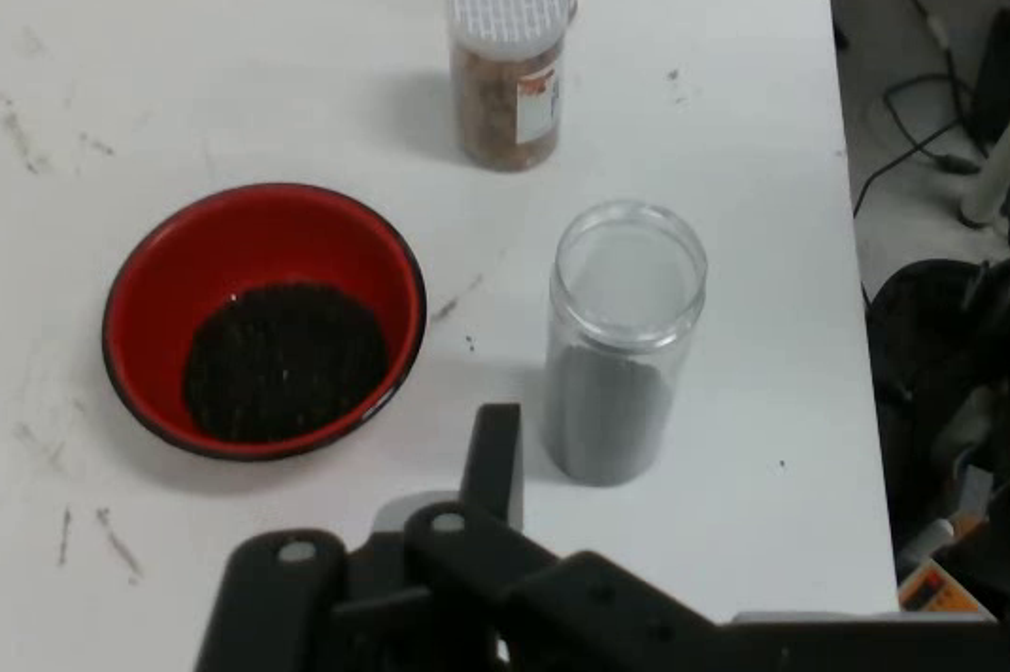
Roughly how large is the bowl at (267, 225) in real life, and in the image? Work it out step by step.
True span ≈ 15.7 cm
Edges: (104, 321), (425, 321)
Span in the image = 425 − 104 = 321 px
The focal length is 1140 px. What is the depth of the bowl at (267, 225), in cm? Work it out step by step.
Depth = focal length × true span / span in the image = 1140 × 15.7 / 321 = 55.8 cm
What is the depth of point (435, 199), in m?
0.68
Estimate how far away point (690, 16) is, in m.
0.76
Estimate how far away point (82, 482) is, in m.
0.58
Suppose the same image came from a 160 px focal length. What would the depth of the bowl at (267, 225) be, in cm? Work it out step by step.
Depth = focal length × true span / span in the image = 160 × 15.7 / 321 = 7.8 cm
